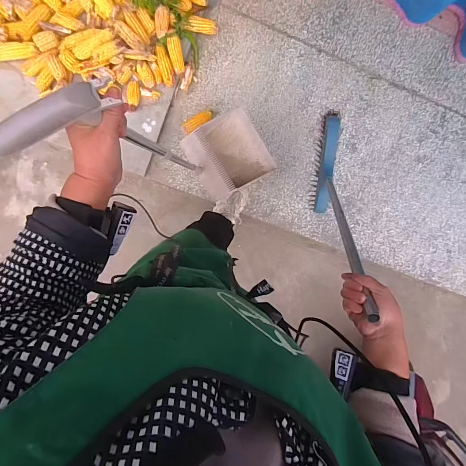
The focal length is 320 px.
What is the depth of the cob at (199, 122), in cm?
125.9
